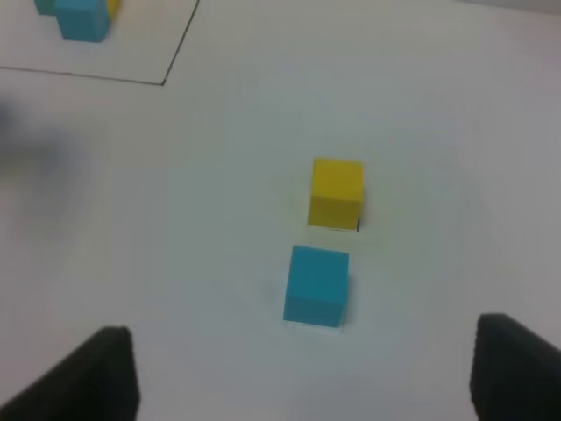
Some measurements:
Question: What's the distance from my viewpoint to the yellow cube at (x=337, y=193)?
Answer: 41.2 cm.

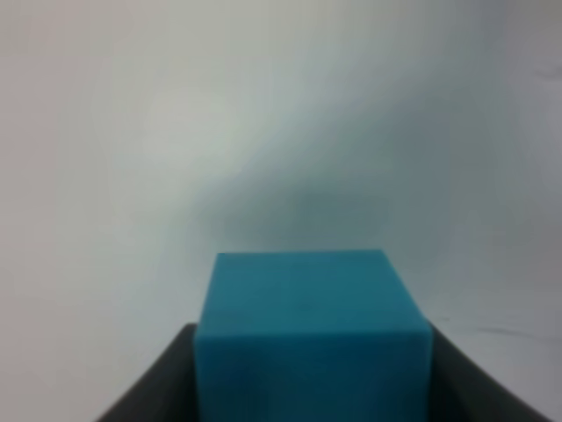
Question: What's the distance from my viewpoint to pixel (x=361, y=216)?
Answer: 18.1 cm.

